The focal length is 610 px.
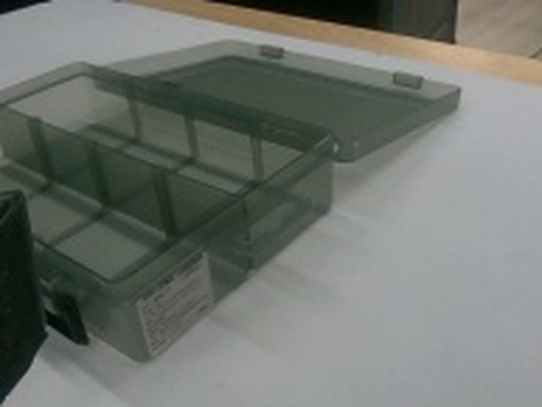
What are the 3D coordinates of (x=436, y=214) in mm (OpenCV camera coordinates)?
(80, 6, 293)

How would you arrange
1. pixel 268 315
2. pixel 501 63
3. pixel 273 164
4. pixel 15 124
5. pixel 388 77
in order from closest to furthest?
pixel 268 315, pixel 273 164, pixel 15 124, pixel 388 77, pixel 501 63

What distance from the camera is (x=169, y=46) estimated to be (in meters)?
0.54

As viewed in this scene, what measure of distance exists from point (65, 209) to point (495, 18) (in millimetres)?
2717

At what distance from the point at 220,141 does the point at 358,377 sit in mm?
169

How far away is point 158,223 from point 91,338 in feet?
0.23

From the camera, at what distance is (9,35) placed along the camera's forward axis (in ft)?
2.01

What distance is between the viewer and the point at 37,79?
372 mm

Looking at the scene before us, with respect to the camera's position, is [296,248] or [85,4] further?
[85,4]

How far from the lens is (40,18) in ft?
2.17

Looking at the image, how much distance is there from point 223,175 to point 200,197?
0.250 ft

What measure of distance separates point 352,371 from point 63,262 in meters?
0.11

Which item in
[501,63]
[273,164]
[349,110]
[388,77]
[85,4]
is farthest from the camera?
[85,4]

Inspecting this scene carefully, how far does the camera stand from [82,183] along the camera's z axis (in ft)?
1.07

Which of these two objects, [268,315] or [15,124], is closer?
[268,315]

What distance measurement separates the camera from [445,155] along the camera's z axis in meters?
0.34

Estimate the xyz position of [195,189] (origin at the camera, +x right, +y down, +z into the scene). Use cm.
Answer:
(-3.2, -0.6, 26.2)

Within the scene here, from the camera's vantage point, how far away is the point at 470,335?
0.734 feet

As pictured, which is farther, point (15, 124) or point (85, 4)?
point (85, 4)

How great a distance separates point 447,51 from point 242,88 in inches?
8.08

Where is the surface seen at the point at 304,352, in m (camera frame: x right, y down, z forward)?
(0.013, 0.055, 0.225)

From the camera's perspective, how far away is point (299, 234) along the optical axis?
0.944ft

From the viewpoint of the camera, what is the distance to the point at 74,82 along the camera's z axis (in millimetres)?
386
